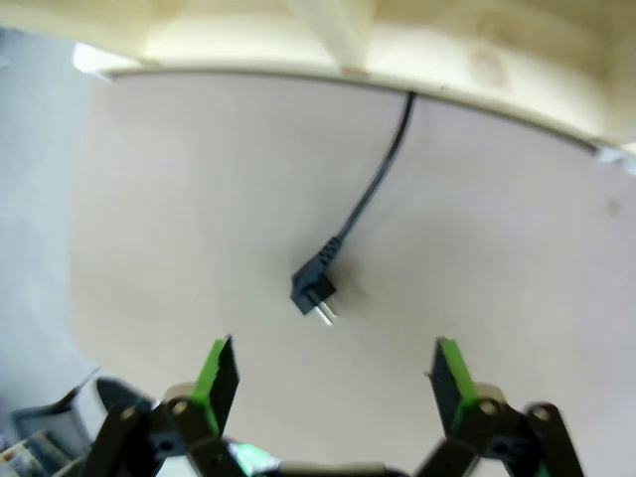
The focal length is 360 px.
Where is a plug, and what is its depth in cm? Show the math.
Pixel: (312, 287)
Endpoints: (292, 277), (329, 280)
Size in the image = sqrt((329 - 292)^2 + (280 - 277)^2) = 37 px
Actual size: about 3.1 cm
Depth = focal length * actual size / size in the image = 360 * 3.1 / 37 = 30.2 cm
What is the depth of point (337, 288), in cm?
31.5
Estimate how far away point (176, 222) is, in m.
0.354
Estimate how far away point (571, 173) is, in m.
0.244
